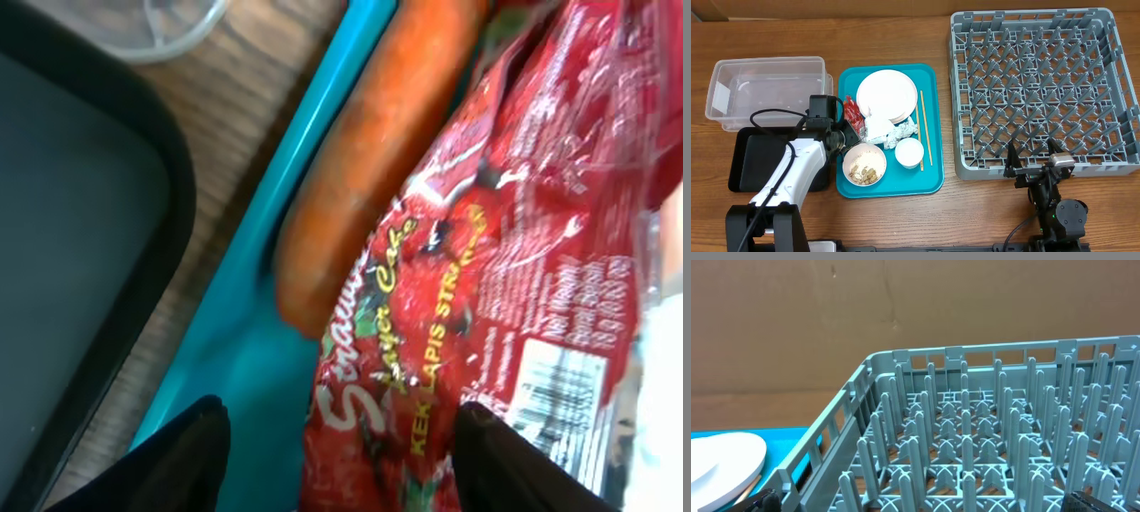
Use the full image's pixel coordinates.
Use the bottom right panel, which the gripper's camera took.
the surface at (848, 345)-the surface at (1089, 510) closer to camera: the surface at (1089, 510)
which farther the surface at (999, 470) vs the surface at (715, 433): the surface at (715, 433)
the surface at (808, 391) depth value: 68 cm
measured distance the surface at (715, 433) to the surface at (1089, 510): 60 cm
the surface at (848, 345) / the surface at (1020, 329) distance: 35 cm
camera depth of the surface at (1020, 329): 56 cm
